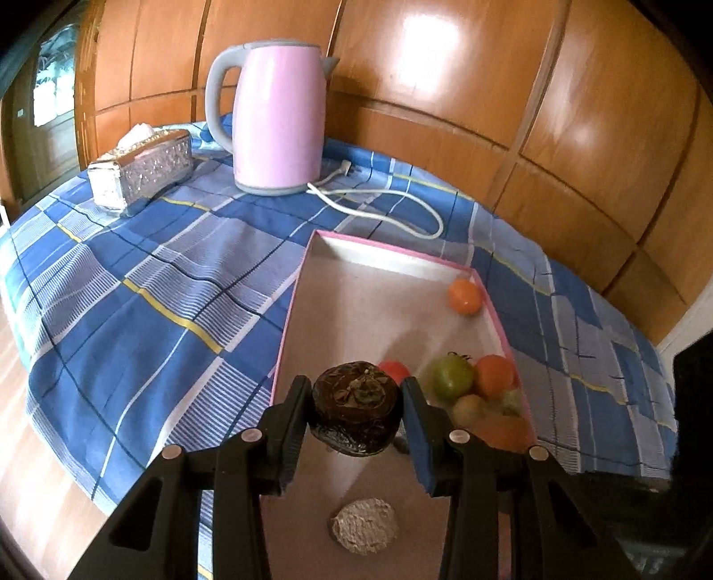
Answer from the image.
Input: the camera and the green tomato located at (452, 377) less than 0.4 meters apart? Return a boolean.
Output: true
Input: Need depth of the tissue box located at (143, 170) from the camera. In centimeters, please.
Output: The depth is 27.5 centimeters.
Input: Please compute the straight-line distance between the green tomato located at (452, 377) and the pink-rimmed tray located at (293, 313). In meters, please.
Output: About 0.124 meters.
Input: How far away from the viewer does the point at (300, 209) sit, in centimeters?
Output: Maybe 34.9 centimeters.
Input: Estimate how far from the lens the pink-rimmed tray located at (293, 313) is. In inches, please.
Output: 7.6 inches from the camera.
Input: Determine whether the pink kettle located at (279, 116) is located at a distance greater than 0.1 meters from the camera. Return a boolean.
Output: true
